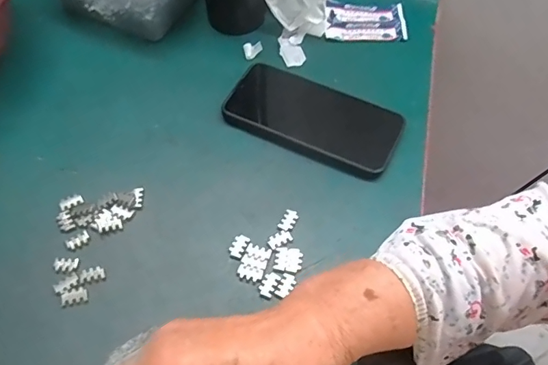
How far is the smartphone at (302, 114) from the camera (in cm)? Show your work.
Opposite edges: (232, 89), (393, 152)
Actual size parallel to the image plane: about 16.4 cm
Apparent size = sqrt((393 - 232)^2 + (152 - 89)^2) = 173 px
Focal length: about 460 px
Depth = focal length * actual size / apparent size = 460 * 16.4 / 173 = 43.6 cm
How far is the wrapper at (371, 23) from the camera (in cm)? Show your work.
Opposite edges: (326, 20), (406, 24)
Actual size parallel to the image plane: about 8.8 cm
Apparent size = sqrt((406 - 326)^2 + (24 - 20)^2) = 80 px
Depth = focal length * actual size / apparent size = 460 * 8.8 / 80 = 50.6 cm
